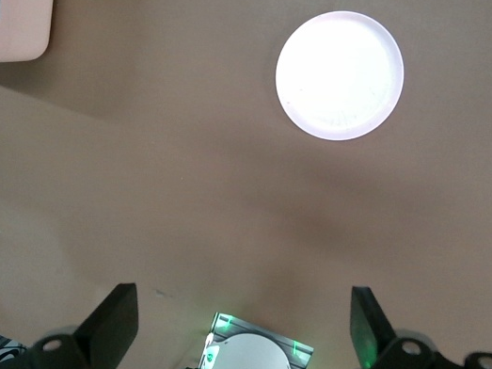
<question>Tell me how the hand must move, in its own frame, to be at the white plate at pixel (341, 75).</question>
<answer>Right 11.8 cm / up 14.4 cm / forward 39.8 cm</answer>
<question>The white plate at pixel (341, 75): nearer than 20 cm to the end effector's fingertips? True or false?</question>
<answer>False</answer>
